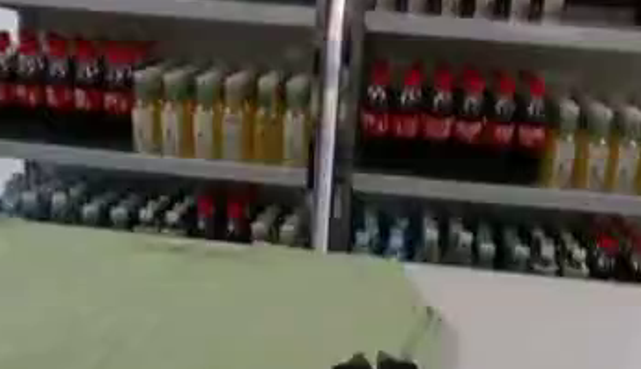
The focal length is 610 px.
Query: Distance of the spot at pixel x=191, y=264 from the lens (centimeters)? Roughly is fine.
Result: 69 centimeters
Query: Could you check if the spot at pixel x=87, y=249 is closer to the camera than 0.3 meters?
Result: nope
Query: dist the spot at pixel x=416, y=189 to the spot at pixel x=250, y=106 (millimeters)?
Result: 438 millimeters
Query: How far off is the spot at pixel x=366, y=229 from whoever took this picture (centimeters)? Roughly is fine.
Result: 154 centimeters
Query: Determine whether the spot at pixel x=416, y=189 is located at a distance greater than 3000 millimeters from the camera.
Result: nope
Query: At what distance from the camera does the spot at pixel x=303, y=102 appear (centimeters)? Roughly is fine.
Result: 144 centimeters
